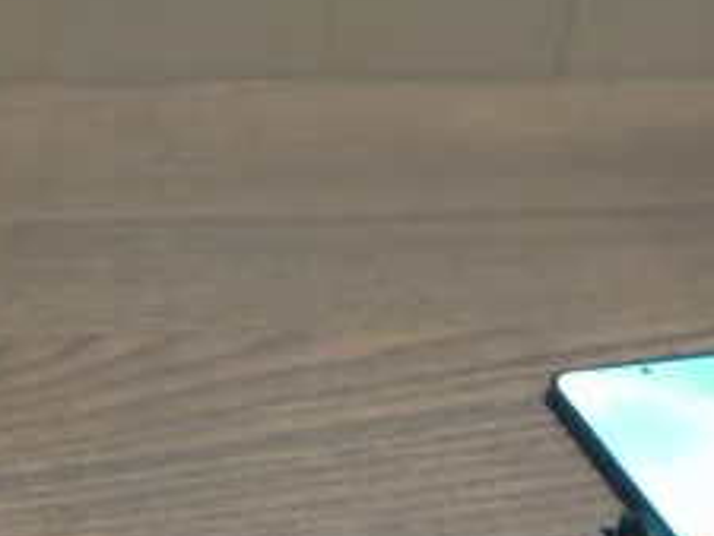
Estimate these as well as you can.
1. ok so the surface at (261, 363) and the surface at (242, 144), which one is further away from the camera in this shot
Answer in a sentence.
That's the surface at (242, 144).
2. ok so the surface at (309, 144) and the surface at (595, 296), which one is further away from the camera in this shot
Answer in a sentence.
That's the surface at (309, 144).
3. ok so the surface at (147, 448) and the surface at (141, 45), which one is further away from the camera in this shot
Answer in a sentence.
That's the surface at (141, 45).
